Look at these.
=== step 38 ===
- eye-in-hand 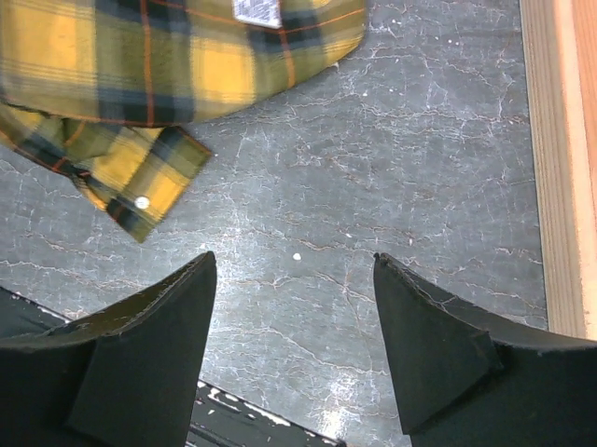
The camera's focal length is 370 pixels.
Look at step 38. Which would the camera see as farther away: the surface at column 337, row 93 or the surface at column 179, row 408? surface at column 337, row 93
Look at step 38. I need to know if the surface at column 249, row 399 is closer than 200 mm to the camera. no
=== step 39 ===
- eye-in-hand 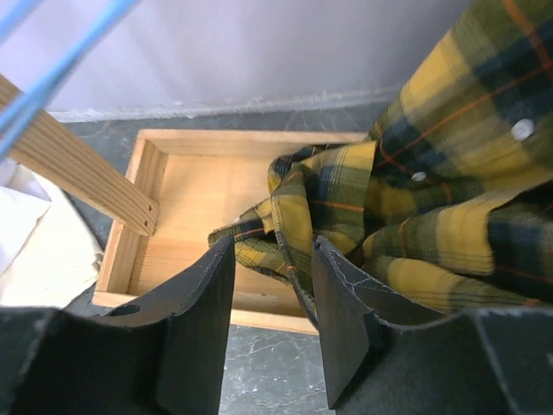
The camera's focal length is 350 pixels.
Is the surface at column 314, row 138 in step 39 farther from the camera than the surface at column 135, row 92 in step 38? yes
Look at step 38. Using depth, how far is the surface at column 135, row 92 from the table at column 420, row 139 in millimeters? 270
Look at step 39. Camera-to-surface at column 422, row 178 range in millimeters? 334
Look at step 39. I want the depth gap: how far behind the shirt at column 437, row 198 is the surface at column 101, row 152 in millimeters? 199
